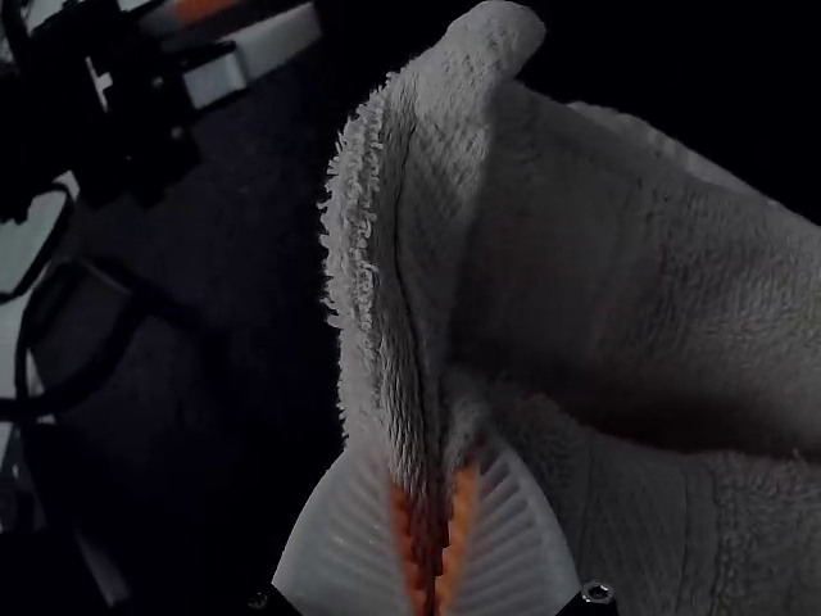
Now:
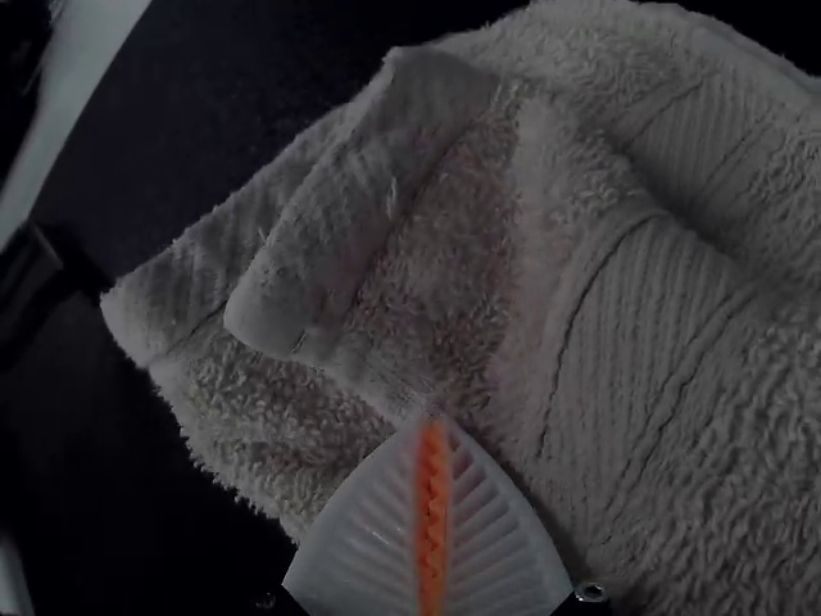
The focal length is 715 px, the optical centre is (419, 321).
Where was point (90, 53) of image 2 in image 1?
hidden
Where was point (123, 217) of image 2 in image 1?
[183, 249]
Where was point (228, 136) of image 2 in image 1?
[280, 186]
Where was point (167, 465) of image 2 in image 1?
[272, 434]
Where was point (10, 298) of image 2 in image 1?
[53, 323]
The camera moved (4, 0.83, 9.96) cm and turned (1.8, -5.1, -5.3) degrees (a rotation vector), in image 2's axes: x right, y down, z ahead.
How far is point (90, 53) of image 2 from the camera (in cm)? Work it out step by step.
Match in image 1: hidden, so can't triangulate
Depth by eye ≈ 48.4 cm
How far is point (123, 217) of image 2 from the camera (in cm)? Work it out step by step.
Match in image 1: (183, 249)
Lens distortion: too large to triangulate
Depth by eye ≈ 30.1 cm
